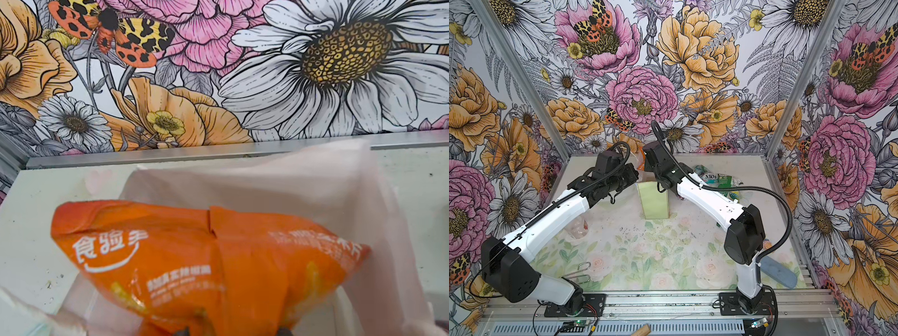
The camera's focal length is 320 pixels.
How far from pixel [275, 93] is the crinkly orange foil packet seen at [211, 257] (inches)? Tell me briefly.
Around 15.0 in.
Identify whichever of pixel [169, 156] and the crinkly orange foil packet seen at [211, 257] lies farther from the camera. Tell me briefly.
Pixel [169, 156] lies farther out.
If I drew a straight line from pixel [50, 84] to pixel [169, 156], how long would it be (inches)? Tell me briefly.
Roughly 8.3 in in a straight line.
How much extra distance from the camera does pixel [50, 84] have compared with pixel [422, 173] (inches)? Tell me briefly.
About 3.6 in further away.
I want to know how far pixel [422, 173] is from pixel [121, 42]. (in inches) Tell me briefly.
~16.5 in
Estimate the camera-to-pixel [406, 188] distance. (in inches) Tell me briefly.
Maybe 15.8 in.
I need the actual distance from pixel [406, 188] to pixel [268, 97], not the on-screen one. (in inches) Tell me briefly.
Estimated: 8.3 in.
